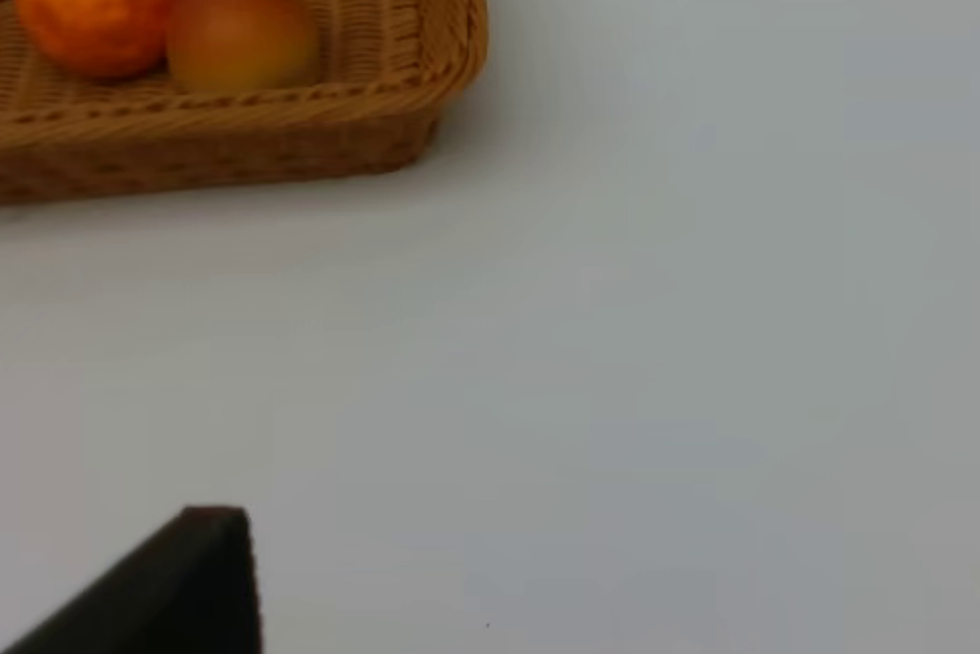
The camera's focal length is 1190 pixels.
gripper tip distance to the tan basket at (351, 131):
41.7 cm
